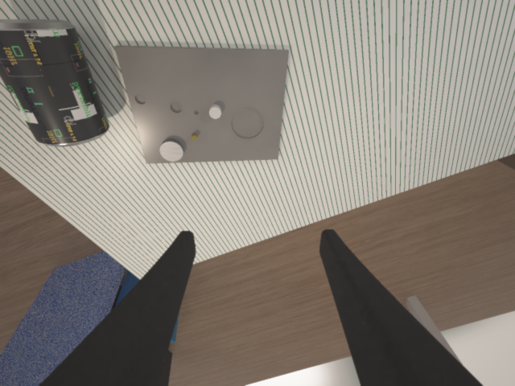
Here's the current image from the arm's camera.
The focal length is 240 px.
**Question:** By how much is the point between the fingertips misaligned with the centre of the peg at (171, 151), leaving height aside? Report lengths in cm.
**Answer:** 10.8

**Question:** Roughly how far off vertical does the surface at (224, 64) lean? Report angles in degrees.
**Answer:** 90

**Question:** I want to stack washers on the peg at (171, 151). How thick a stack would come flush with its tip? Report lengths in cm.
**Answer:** 1.0

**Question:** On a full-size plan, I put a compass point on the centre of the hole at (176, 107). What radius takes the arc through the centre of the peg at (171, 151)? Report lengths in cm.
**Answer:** 6.0

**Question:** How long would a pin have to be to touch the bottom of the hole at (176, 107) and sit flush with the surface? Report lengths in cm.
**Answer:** 0.4

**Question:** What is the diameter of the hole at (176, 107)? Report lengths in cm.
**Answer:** 1.5

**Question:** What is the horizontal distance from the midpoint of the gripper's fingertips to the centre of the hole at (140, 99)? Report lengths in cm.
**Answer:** 11.5

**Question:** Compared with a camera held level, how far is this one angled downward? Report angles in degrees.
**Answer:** 52

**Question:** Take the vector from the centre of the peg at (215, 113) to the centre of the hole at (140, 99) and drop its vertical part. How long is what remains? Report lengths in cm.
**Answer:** 9.1

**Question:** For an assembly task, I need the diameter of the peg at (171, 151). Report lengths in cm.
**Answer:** 3.1

